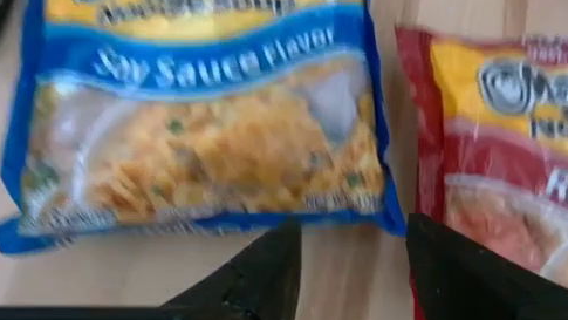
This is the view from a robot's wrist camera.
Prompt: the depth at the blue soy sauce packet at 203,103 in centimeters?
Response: 12.0

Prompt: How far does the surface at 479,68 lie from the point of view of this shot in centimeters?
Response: 12.6

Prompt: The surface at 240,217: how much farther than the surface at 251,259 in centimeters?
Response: 4.6

